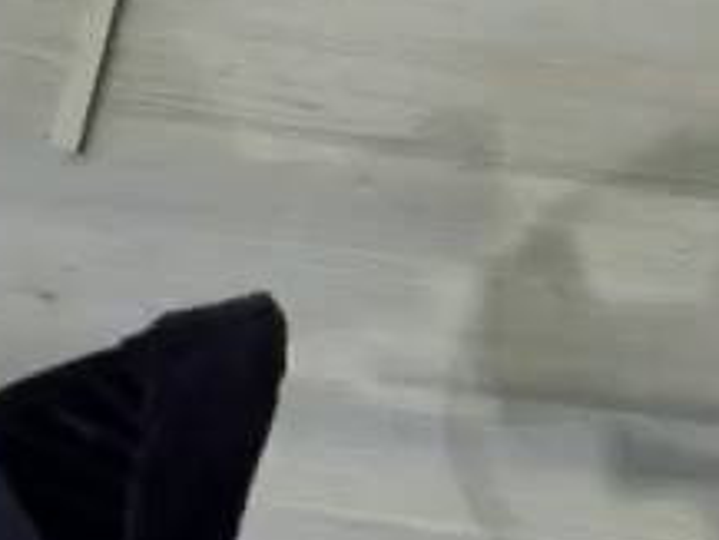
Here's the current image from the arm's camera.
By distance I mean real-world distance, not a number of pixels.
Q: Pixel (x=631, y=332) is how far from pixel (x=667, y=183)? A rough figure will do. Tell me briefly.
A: That's roughly 61 millimetres.
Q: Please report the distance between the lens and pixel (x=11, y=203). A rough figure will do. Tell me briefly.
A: Depth: 507 millimetres.
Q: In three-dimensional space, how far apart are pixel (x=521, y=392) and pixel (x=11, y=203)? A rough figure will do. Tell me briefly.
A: Just about 215 millimetres.
